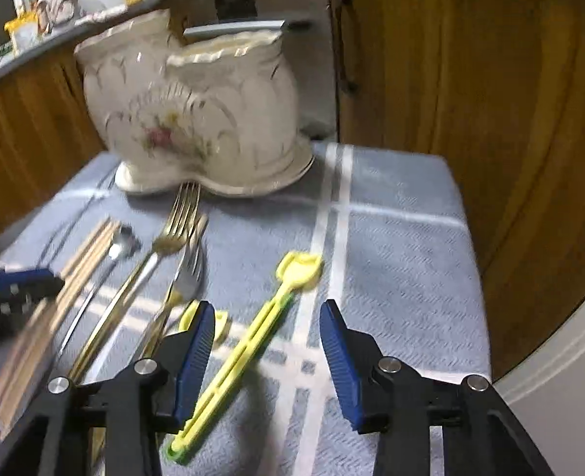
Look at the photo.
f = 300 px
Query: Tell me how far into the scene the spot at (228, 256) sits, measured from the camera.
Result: About 19.6 cm.
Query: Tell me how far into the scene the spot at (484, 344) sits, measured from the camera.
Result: About 13.4 cm.
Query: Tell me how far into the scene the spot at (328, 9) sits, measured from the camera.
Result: About 33.0 cm.
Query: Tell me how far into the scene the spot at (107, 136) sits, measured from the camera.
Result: About 19.6 cm.
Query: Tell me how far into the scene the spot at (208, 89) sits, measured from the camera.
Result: About 16.2 cm.
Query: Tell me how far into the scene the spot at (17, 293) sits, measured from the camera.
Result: About 13.1 cm.
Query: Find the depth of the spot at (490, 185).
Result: About 28.4 cm.
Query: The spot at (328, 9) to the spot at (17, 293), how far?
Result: About 46.7 cm.
